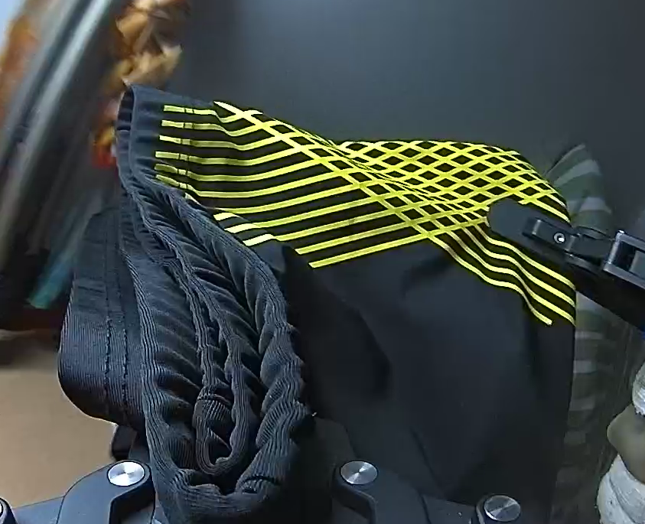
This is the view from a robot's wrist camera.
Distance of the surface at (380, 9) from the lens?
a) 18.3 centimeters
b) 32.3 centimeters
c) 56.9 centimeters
b
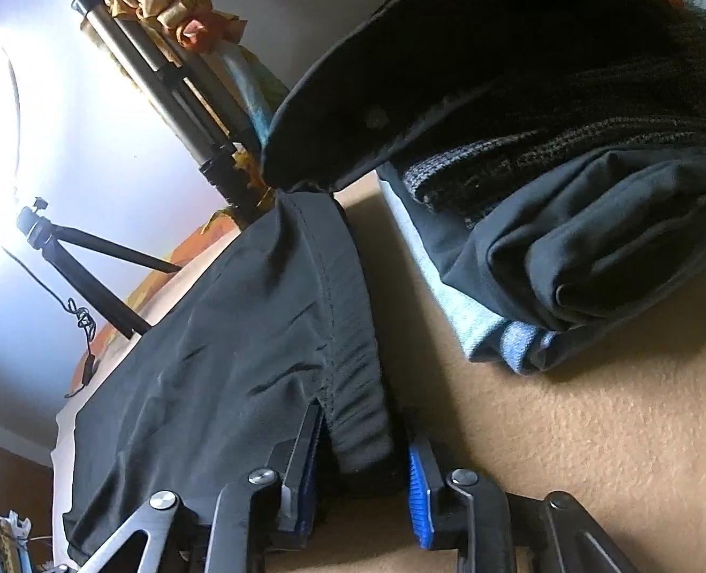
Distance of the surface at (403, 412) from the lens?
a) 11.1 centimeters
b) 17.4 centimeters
a
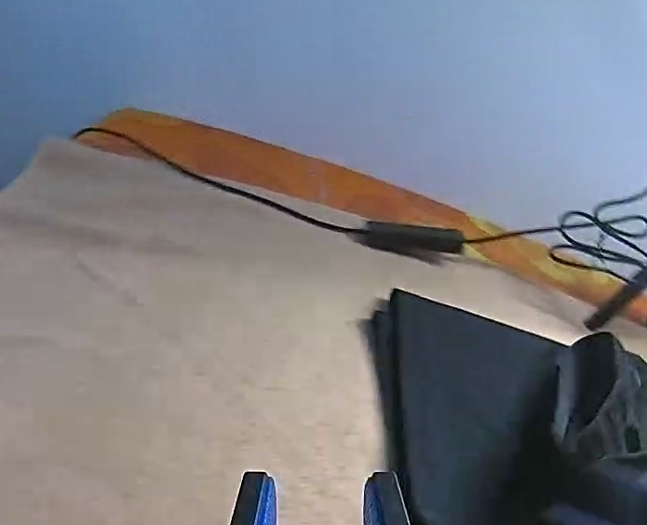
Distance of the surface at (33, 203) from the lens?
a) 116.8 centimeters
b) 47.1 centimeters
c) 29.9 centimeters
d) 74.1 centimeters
c
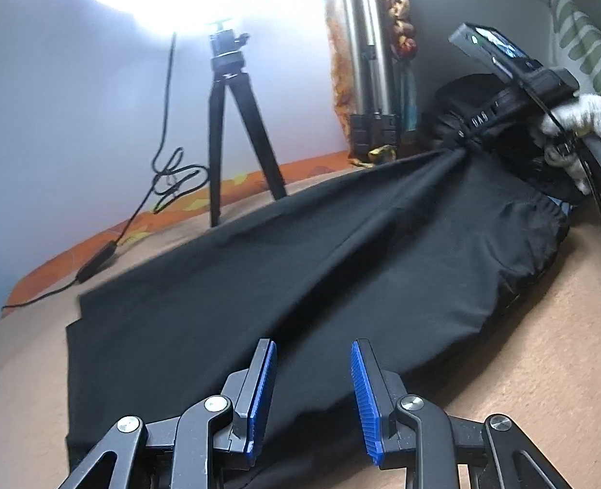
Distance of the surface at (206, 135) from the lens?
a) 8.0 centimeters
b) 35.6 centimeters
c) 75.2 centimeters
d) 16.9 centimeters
b
